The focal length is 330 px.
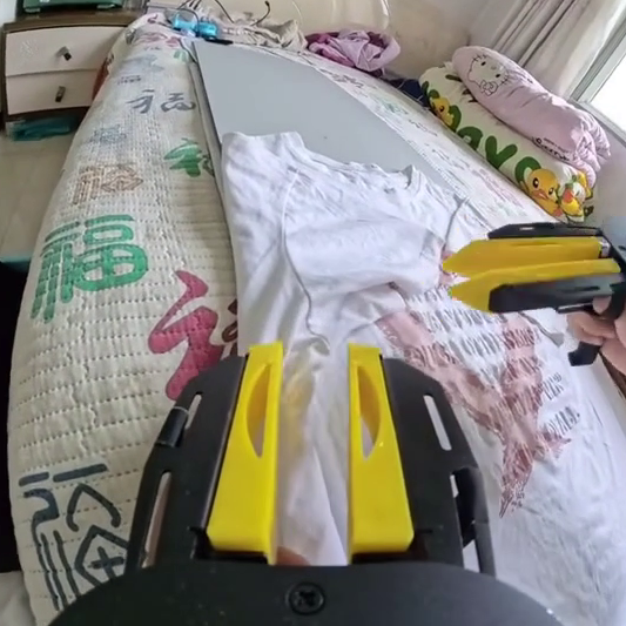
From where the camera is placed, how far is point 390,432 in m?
0.081

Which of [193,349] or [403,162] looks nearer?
[193,349]

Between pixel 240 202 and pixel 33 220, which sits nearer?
pixel 240 202

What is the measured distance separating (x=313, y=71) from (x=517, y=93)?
2.836 ft

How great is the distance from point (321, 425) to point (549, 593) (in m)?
0.220

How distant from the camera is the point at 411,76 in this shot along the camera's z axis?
1.639 m

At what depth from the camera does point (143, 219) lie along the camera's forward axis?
0.260 metres

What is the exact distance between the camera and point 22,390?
14.9 cm

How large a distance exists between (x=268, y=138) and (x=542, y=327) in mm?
433

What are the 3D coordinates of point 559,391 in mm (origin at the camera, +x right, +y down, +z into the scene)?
(275, 83, 299)

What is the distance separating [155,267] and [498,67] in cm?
169.6

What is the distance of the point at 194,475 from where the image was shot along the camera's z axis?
0.069 metres

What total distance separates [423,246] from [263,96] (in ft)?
1.437

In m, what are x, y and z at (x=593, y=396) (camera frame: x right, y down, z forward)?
(0.374, 0.103, 0.332)

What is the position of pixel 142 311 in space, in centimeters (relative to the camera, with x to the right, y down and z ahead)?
(-11.1, -0.2, 19.9)

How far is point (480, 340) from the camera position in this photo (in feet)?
0.963

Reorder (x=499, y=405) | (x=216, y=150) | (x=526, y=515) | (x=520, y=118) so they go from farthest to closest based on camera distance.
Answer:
(x=520, y=118) → (x=216, y=150) → (x=499, y=405) → (x=526, y=515)

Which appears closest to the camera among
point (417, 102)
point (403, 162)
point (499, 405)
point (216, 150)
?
point (499, 405)

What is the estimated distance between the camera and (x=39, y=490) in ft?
0.388

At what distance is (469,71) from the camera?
1.234m

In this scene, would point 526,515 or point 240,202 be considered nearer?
point 526,515

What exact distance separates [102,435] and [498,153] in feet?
4.970

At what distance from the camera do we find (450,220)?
475 millimetres
